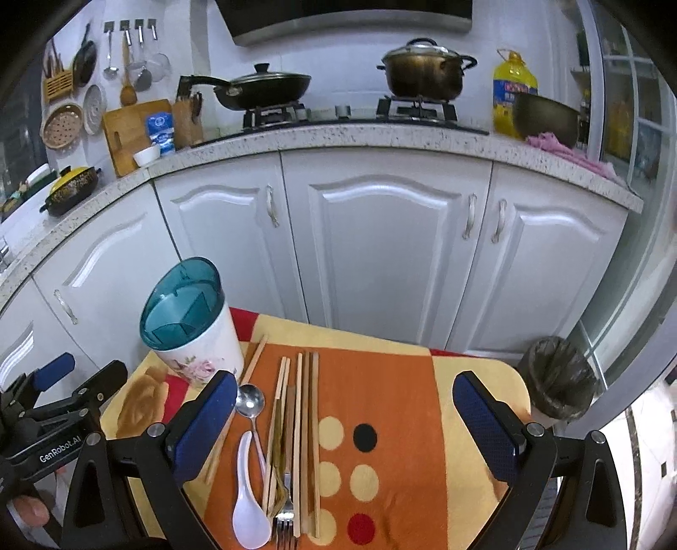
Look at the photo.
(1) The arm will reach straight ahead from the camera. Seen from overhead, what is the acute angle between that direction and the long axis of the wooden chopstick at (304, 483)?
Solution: 1°
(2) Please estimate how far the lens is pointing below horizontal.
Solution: 36°
